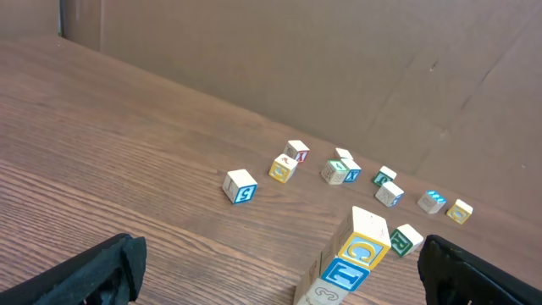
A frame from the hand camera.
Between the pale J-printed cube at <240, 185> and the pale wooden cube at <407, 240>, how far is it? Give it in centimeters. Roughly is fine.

24 cm.

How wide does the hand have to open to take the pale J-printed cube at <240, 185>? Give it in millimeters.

38 mm.

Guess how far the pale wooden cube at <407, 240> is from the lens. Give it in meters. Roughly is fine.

0.37 m.

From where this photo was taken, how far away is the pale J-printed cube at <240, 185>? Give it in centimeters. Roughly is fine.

34 cm.

